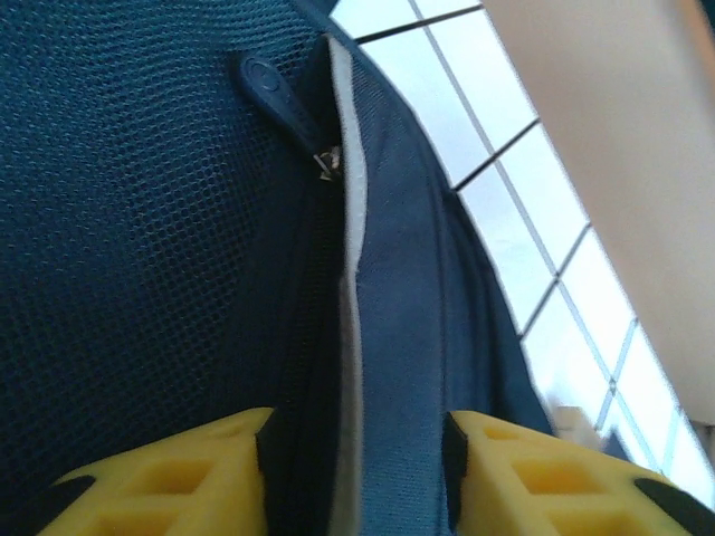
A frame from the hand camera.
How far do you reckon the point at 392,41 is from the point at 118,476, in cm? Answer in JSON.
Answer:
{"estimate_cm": 26.4}
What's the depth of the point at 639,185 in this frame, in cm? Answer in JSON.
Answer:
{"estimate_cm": 41.0}
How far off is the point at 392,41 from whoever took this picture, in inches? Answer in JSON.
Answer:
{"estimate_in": 10.3}
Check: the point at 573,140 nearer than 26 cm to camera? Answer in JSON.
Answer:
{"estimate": false}
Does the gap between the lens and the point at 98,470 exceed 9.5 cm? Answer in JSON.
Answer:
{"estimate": false}
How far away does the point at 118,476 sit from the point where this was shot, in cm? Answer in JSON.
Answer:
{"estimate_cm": 6.4}
